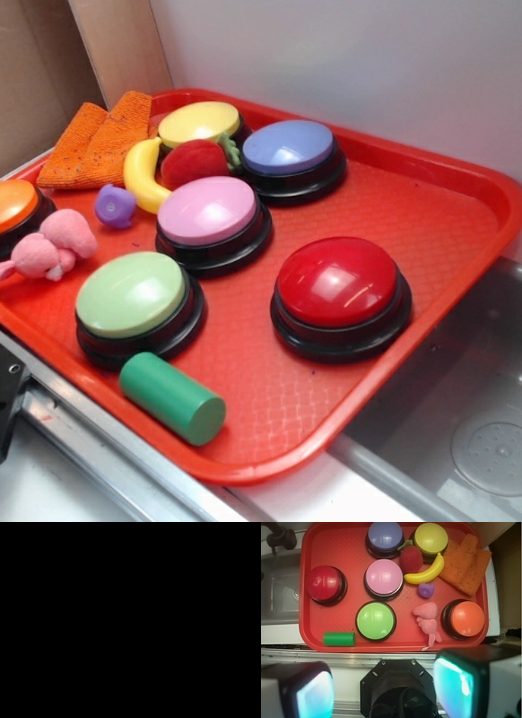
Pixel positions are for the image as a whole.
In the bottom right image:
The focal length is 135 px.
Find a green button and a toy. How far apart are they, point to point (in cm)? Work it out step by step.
Green button: pixel (375, 621), depth ≈ 25.9 cm
Toy: pixel (428, 618), depth ≈ 26.2 cm
Difference across the image ≈ 10.3 cm
Depth difference = 26.2 - 25.9 = 0.3 cm
Distance = √(difference across the image² + depth difference²) = √(10.3² + 0.3²) = 10.3 cm
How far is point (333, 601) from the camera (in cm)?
28.2
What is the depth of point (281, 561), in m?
0.295
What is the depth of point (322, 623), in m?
0.290
